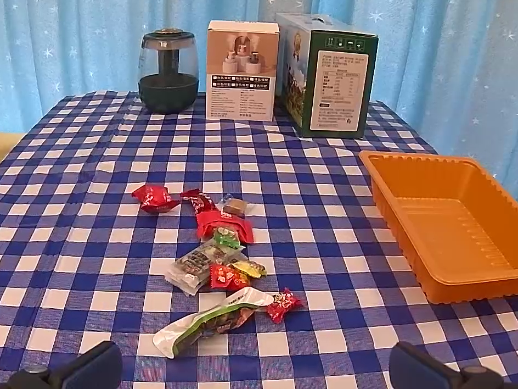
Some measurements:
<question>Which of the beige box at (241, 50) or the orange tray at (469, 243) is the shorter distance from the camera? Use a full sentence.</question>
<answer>Between the beige box at (241, 50) and the orange tray at (469, 243), the lens is nearest to the orange tray.</answer>
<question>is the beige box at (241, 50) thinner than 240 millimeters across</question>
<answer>Yep.</answer>
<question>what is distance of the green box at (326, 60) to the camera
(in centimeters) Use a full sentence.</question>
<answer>The green box at (326, 60) is at a depth of 63.5 centimeters.</answer>
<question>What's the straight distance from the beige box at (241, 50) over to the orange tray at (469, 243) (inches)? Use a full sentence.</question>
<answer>As the crow flies, the beige box at (241, 50) to the orange tray at (469, 243) is 20.0 inches.</answer>
